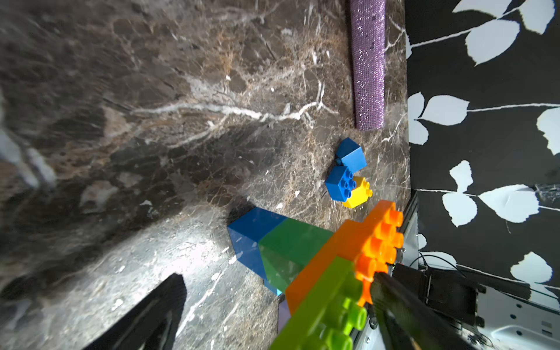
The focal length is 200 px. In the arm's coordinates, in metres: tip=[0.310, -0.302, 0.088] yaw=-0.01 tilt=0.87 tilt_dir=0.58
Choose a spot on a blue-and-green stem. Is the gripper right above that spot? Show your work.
Blue-and-green stem: at (272, 241)
Going straight down, the gripper lands at: (275, 280)
Error right in the image ≈ 0.023 m
Error up in the image ≈ 0.004 m
Image right, in the arm's axes = (cos(yaw), sin(yaw)) = (cos(-0.01), sin(-0.01)) = (1.000, -0.010)
Image up, in the arm's axes = (-sin(yaw), cos(yaw)) = (0.010, 1.000)
Move = error right × image right + error up × image up = 0.023 × (1.000, -0.010) + 0.004 × (0.010, 1.000) = (0.023, 0.004) m
Target = tip + move = (0.310, -0.302) + (0.023, 0.004) = (0.333, -0.298) m
Length of the move = √(0.023² + 0.004²) = 0.023 m
Lined up (within 0.02 m)? 0.023 ≥ 0.02, so no
